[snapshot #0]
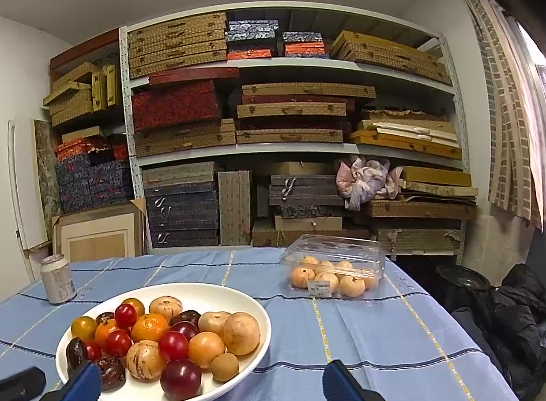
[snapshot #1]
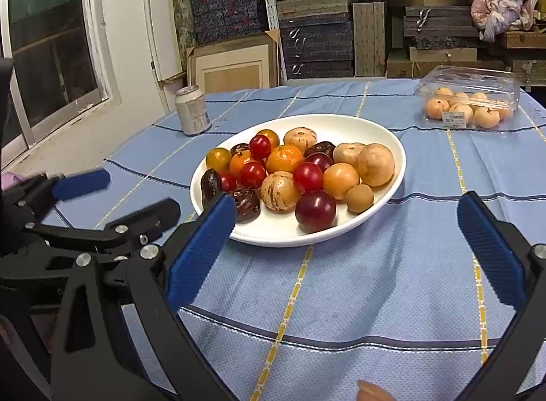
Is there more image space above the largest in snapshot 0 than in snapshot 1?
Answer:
yes
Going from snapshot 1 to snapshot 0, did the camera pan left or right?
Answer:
right
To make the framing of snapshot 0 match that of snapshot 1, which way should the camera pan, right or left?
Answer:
left
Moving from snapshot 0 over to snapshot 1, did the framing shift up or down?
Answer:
down
